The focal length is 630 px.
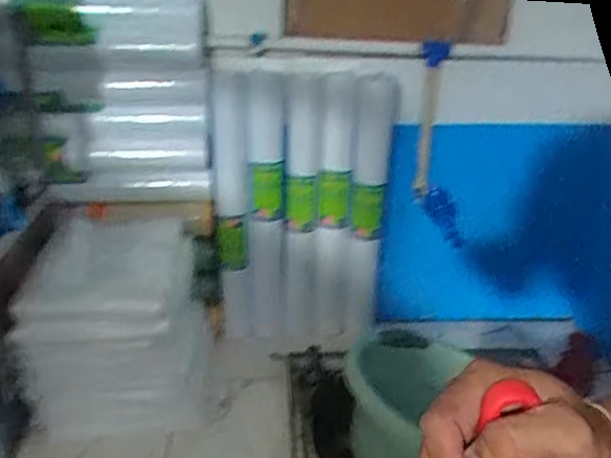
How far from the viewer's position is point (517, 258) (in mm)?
1169

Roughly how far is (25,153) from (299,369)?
544 millimetres

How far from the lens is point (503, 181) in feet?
3.67

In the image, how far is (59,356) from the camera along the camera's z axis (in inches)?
33.34

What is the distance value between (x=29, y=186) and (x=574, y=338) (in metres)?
0.95

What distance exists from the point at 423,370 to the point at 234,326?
1.109ft

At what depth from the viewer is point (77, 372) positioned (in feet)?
2.83

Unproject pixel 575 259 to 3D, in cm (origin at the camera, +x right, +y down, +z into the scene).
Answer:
(50.2, 5.7, 116.6)

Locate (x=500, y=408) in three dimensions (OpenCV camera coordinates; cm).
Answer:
(10.0, 9.2, 32.3)

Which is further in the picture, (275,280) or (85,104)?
(275,280)

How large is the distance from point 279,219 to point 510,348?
483 millimetres

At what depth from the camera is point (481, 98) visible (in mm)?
1051

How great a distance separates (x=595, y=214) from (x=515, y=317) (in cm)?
23.9

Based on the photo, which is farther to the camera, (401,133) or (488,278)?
(488,278)

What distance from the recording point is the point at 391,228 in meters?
1.10

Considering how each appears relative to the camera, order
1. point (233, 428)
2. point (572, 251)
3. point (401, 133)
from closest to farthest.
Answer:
point (233, 428) < point (401, 133) < point (572, 251)

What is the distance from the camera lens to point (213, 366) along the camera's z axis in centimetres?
107.3

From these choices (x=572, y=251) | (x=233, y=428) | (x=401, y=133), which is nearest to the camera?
(x=233, y=428)

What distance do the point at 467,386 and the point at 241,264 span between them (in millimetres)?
760

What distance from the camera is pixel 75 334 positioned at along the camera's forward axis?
84.3 cm

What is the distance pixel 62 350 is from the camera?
0.85m

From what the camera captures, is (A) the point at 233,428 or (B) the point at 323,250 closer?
(A) the point at 233,428

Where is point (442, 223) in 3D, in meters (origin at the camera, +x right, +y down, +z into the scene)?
(0.242, -0.010, 1.114)
